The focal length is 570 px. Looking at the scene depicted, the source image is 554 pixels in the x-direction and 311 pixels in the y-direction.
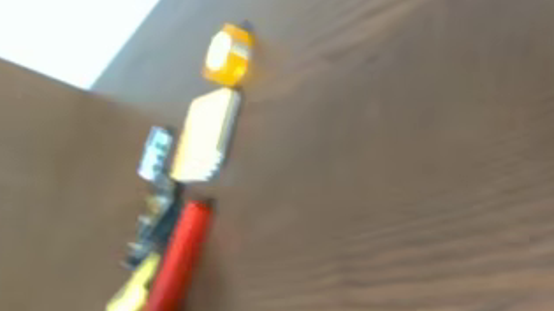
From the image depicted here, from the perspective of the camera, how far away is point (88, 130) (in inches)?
38.74

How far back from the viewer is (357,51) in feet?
1.205

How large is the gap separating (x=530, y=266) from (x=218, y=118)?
0.316m

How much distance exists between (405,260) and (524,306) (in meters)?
0.069

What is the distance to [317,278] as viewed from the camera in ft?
1.080

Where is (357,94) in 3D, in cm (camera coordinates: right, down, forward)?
(5.0, -3.8, 35.3)

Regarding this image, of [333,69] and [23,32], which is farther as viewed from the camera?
[23,32]

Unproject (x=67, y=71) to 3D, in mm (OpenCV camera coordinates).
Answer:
(-388, -156, 1076)

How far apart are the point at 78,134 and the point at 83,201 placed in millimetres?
232

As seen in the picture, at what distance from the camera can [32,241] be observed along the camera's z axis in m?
0.978

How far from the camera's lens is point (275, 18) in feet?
1.597

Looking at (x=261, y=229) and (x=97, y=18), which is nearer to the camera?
(x=261, y=229)

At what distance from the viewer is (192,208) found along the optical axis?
46.5cm

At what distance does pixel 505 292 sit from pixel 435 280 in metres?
0.038

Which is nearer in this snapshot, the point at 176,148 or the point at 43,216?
the point at 176,148

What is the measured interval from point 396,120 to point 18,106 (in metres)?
0.900

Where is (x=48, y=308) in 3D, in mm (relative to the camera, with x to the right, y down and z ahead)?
(-332, 223, 839)

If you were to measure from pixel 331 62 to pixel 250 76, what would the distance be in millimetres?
119

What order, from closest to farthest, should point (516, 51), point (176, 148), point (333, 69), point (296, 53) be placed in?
point (516, 51)
point (333, 69)
point (296, 53)
point (176, 148)

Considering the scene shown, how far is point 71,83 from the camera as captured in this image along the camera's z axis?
1106 millimetres

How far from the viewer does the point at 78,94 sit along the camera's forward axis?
1.102m

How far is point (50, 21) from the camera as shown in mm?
958

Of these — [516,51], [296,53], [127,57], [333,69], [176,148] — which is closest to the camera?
[516,51]
